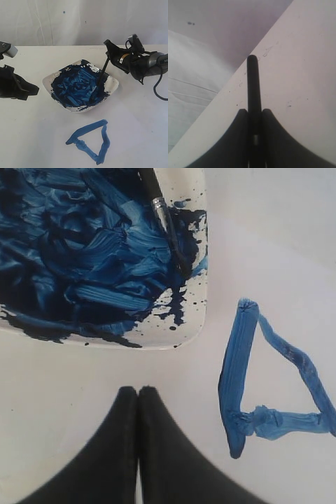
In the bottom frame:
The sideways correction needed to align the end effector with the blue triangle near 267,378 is 11.4 cm right.
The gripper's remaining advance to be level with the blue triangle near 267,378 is 16.2 cm.
